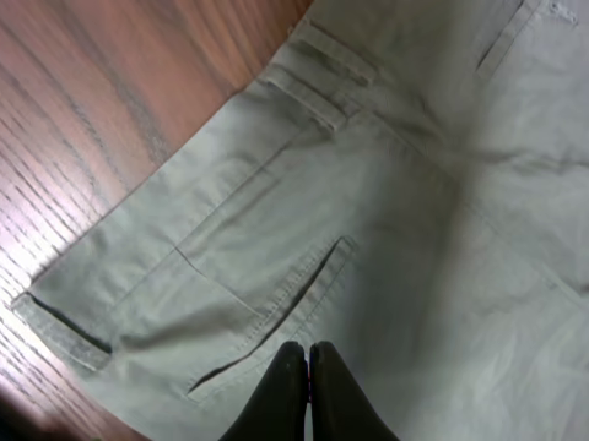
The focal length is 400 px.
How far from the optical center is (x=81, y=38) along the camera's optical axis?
0.190 m

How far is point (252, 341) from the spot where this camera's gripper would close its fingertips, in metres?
0.163

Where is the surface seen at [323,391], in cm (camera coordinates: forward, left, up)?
(6.7, -0.5, -2.9)

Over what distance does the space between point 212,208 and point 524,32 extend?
0.766 feet

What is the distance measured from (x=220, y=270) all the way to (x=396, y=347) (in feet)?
0.456

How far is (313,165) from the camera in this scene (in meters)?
0.236

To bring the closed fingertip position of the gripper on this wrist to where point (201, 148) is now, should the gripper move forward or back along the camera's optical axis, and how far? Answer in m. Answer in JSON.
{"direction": "forward", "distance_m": 0.121}

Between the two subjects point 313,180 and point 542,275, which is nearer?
point 313,180

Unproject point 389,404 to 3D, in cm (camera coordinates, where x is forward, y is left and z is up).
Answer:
(29.3, -7.1, -13.7)

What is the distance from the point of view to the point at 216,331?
242mm

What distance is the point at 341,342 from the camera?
0.878 feet

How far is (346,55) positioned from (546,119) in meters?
0.161

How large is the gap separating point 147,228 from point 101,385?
0.316 feet

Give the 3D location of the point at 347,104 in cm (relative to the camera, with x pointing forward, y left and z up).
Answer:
(23.3, -3.1, 6.8)

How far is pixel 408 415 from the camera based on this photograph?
30.0 centimetres

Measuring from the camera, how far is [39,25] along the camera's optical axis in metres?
0.184

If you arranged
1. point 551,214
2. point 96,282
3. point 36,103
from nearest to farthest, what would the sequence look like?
point 36,103 → point 96,282 → point 551,214

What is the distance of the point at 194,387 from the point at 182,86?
177mm

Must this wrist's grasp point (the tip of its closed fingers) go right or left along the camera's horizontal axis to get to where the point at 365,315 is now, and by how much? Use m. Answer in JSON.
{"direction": "right", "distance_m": 0.045}

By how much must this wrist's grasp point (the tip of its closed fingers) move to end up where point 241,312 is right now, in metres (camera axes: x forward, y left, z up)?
(0.148, 0.035, -0.022)

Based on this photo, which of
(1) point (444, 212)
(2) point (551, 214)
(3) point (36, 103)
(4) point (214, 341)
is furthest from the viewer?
(2) point (551, 214)

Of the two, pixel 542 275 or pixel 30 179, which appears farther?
pixel 542 275

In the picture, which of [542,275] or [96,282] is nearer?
[96,282]

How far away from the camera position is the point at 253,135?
0.222 meters

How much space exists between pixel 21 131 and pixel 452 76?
242 millimetres

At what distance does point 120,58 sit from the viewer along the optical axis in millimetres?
196

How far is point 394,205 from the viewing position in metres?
0.255
